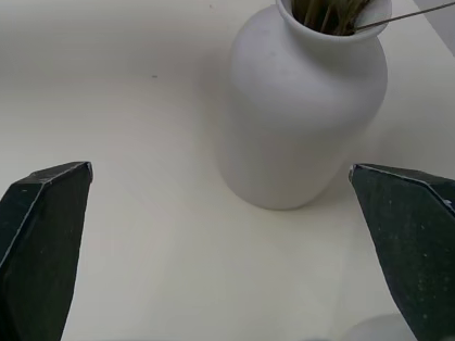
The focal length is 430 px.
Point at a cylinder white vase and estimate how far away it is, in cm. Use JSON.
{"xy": [304, 91], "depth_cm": 19.3}
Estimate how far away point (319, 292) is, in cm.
25.6
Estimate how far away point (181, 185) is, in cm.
28.8
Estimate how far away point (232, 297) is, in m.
0.253
